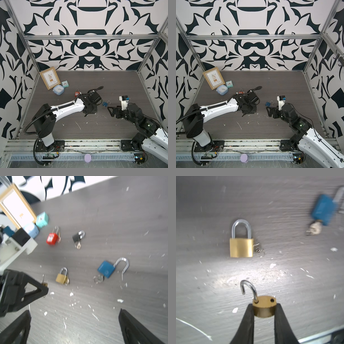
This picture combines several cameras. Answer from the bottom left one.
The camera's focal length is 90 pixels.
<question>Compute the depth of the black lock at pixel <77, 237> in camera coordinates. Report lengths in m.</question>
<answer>0.366 meters.</answer>
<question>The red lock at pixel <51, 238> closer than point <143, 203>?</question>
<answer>No.</answer>
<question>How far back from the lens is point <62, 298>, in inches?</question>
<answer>11.6 inches.</answer>
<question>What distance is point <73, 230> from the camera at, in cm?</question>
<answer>40.6 centimeters.</answer>
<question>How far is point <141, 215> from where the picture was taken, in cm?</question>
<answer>31.5 centimeters.</answer>
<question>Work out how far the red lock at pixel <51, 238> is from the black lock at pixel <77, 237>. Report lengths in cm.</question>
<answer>12.1 centimeters.</answer>
